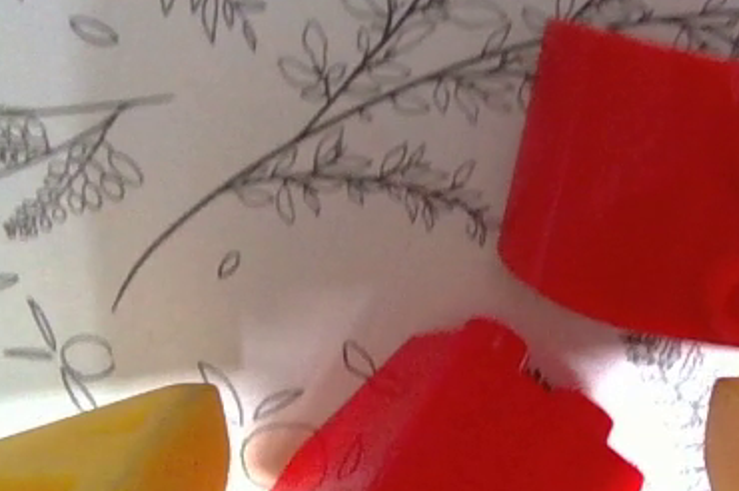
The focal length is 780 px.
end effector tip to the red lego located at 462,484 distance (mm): 9
